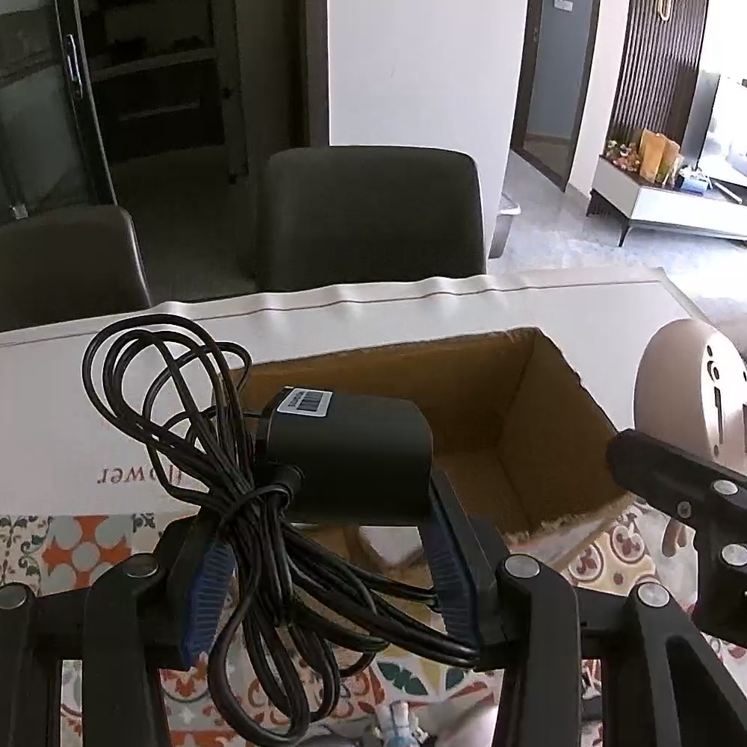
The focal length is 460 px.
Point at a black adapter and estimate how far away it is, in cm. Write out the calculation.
Pixel: (358, 451)
Edge pixels: (255, 453), (431, 461)
Size in pixels = √((431 - 255)² + (461 - 453)²) = 176 px
Physical size ≈ 4.1 cm
Distance = focal length × physical size / size in pixels = 460 × 4.1 / 176 = 10.7 cm
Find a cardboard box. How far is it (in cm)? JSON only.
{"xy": [520, 431], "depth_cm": 36.0}
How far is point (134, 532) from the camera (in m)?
0.368
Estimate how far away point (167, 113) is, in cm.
274.3
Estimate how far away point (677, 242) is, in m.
2.289
